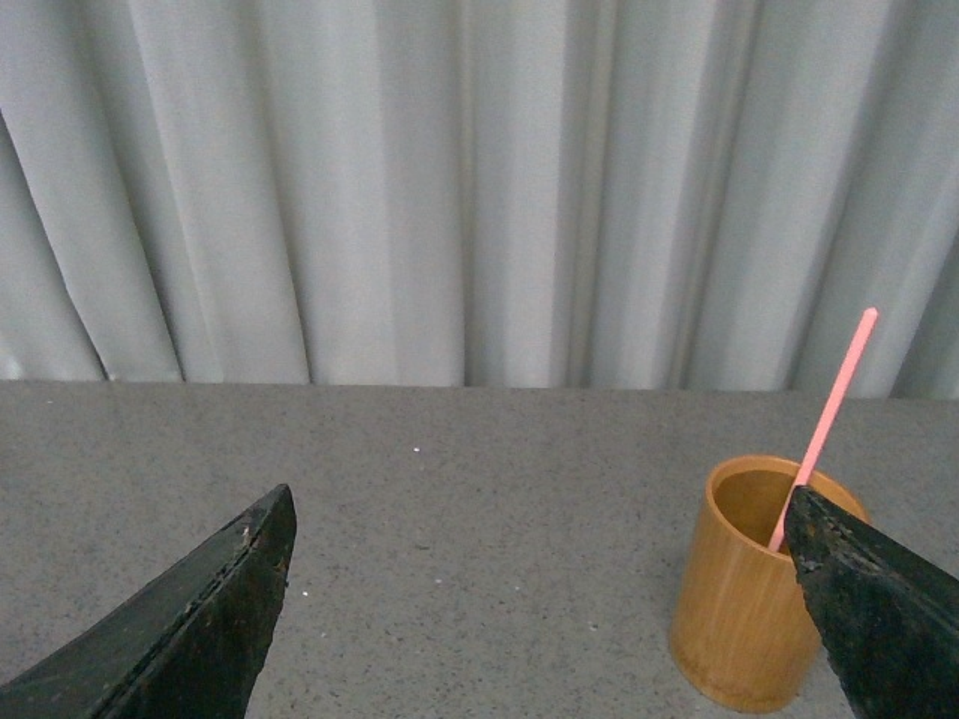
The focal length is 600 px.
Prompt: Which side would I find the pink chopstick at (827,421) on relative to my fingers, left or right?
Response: Confirmed: right.

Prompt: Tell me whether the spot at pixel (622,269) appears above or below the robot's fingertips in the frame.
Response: The spot at pixel (622,269) appears above the robot's fingertips in the frame.

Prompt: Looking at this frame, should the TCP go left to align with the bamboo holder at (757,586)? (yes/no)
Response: no

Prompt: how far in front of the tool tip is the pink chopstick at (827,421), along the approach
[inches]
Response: Roughly 7.7 in ahead of the tips.

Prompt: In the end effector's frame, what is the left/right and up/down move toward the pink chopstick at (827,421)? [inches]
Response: It's 7.3 in right and 4.8 in down in the gripper's frame.

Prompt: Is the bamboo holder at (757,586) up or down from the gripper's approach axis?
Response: In gripper coordinates, pointing straight at the bamboo holder at (757,586) requires the gripper to move down.

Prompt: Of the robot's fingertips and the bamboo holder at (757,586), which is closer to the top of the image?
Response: The robot's fingertips are nearer the top of the image than the bamboo holder at (757,586).

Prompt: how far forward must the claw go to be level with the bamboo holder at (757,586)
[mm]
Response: Approx. 129 mm.

